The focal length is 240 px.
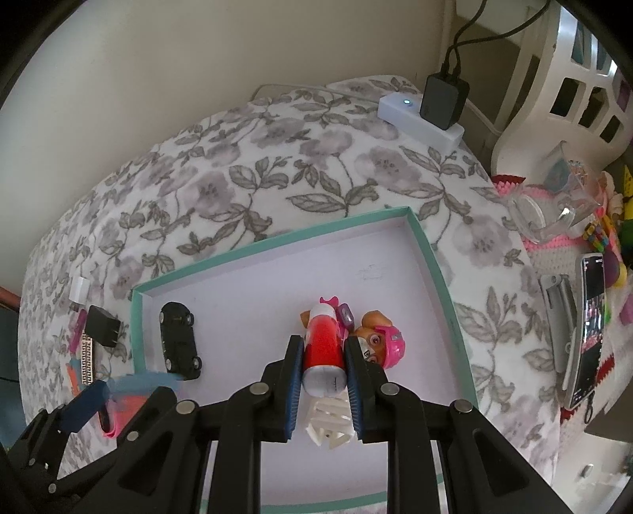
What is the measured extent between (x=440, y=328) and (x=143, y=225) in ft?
1.270

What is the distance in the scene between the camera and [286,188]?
258mm

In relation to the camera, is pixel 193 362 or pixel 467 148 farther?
pixel 467 148

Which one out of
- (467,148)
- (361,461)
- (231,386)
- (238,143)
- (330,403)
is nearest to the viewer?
(330,403)

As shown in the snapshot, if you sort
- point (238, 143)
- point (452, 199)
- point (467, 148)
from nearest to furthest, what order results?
point (452, 199) → point (467, 148) → point (238, 143)

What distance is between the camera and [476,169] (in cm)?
24.2

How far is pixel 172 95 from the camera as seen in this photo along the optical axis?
0.955 ft

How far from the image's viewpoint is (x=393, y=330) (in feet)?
0.545

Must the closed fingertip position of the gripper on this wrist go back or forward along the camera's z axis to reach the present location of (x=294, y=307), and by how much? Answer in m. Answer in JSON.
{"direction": "forward", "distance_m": 0.082}

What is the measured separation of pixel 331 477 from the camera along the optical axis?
15.9 centimetres

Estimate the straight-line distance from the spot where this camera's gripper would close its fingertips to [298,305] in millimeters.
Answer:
86

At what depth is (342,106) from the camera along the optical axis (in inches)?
11.85

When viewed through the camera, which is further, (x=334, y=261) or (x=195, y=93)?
(x=195, y=93)

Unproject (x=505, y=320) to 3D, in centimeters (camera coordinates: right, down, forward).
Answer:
(17.9, 4.1, 18.4)

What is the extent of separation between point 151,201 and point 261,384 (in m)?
0.349

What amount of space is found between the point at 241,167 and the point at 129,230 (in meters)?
0.200

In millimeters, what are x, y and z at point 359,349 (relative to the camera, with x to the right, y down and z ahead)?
(16, 30, 100)

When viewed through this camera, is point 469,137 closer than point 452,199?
No

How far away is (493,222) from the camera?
21.7cm

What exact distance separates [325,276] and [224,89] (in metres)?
0.403

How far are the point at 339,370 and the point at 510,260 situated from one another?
0.751 feet

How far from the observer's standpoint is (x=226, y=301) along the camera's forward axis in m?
0.221

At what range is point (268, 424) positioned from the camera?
64 millimetres

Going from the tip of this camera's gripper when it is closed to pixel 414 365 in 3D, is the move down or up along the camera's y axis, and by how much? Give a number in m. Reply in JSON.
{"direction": "down", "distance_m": 0.036}

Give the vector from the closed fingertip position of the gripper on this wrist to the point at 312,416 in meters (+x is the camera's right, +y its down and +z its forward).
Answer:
(-0.007, 0.050, 0.006)

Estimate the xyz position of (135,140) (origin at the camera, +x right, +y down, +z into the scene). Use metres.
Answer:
(-0.390, -0.290, 0.336)

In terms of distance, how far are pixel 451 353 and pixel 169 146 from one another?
51.2cm
